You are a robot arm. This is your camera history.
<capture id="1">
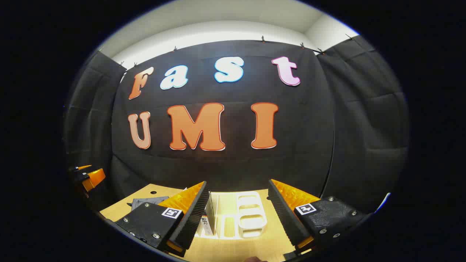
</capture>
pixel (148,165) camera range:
66.9 centimeters.
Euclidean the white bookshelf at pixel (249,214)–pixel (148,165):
76.8 centimeters.
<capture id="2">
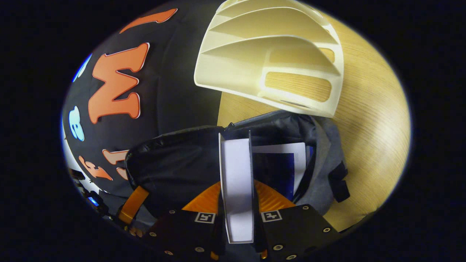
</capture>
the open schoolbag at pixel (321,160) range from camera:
9.7 centimeters.
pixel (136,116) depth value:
35.7 centimeters.
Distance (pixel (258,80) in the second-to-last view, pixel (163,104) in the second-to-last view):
62.5 centimeters.
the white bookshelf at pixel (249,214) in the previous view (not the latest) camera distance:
32.5 centimeters.
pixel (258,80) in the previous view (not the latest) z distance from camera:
66.2 centimeters.
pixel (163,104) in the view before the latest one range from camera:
65.3 centimeters.
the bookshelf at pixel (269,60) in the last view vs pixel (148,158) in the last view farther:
The bookshelf at pixel (269,60) in the last view.
